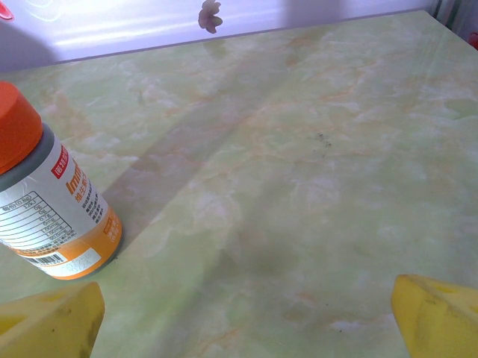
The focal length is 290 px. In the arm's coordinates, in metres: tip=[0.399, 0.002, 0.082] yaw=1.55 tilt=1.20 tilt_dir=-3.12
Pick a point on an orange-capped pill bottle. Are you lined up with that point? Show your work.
Orange-capped pill bottle: at (58, 223)
Where the gripper would land if it went straight down: (262, 350)
Gap right in the picture ≈ -0.095 m
Gap up in the picture ≈ 0.046 m
Picture right, in the arm's axes = (cos(yaw), sin(yaw)) = (cos(1.55), sin(1.55)) = (0.021, 1.000)
Picture up, in the arm's axes = (-sin(yaw), cos(yaw)) = (-1.000, 0.021)
Move = gap right × picture right + gap up × picture up = -0.095 × (0.021, 1.000) + 0.046 × (-1.000, 0.021) = (-0.048, -0.094) m
Goal = tip + move = (0.399, 0.002) + (-0.048, -0.094) = (0.351, -0.092) m
Distance to move = √((-0.048)² + (-0.094)²) = 0.106 m
Lined up (within 0.02 m)? 0.106 ≥ 0.02, so no
